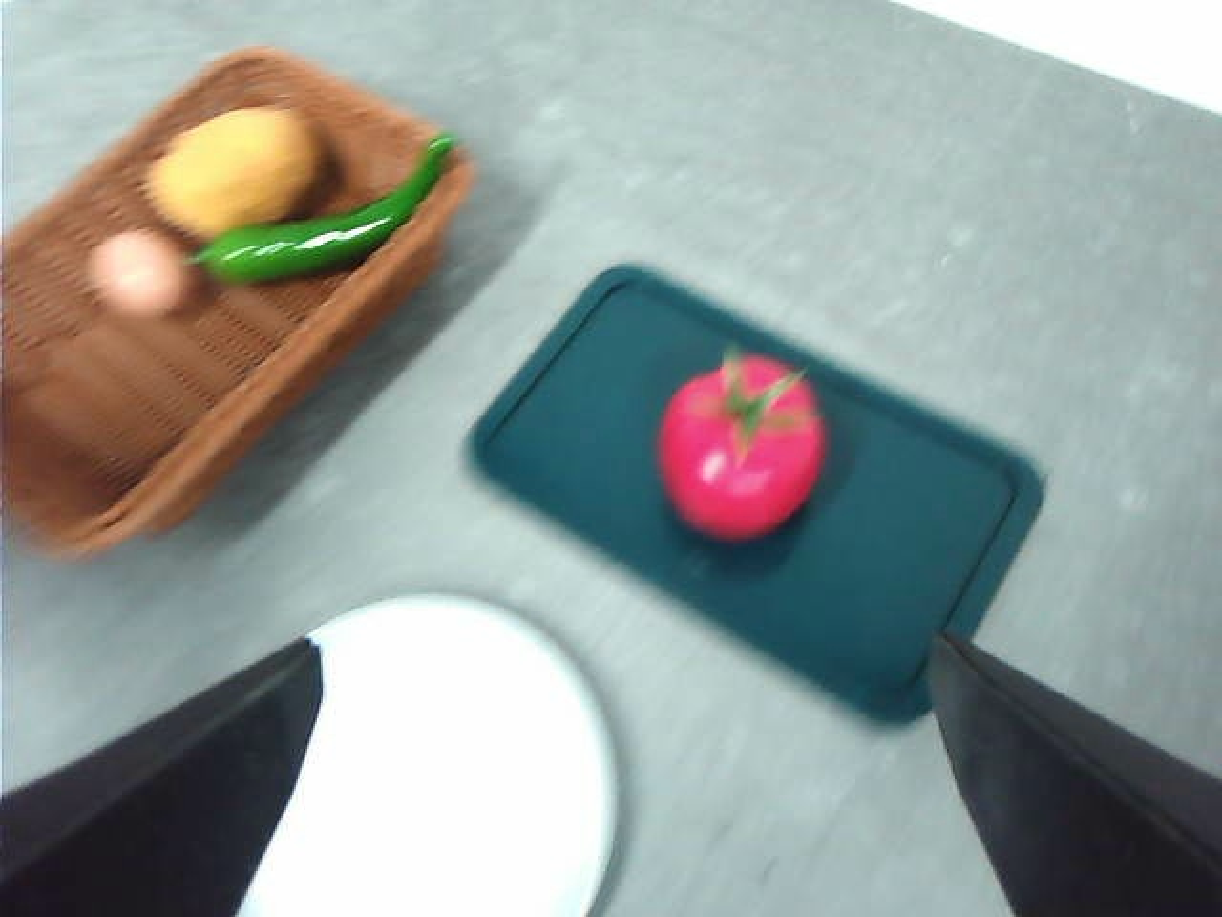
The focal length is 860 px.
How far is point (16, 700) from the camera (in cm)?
42.8
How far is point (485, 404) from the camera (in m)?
0.481
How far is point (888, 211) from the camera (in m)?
0.519
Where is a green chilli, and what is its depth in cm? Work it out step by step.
Position in the image: (321, 234)
Edge pixels: (222, 278), (438, 180)
Size in the image = √((438 - 222)² + (278 - 180)²) = 237 px
Physical size ≈ 13.8 cm
Distance from the camera = focal length · physical size / size in the image = 860 · 13.8 / 237 = 50.1 cm
